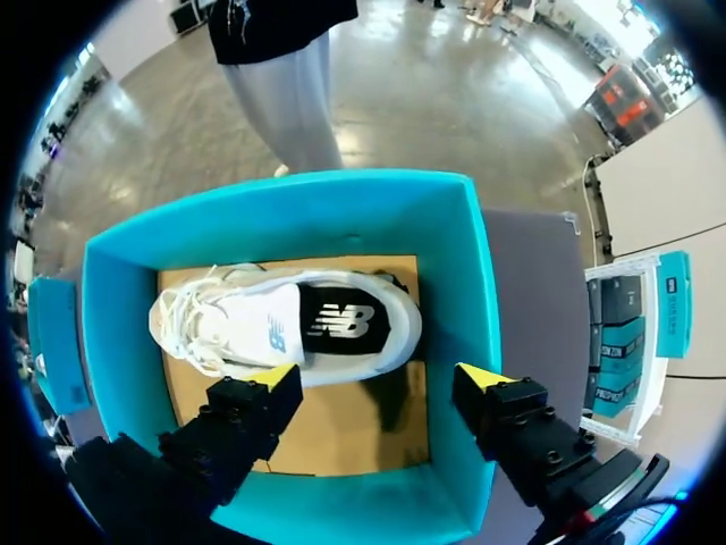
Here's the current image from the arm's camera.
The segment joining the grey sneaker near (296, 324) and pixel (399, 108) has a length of 156.0 centimeters.
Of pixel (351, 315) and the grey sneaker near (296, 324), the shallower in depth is the grey sneaker near (296, 324).
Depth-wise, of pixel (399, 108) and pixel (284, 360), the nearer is pixel (284, 360).
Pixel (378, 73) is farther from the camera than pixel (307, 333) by 106.8 centimeters.
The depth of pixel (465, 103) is 130.6 centimeters.
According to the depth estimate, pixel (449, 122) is 125.5 centimeters from the camera.
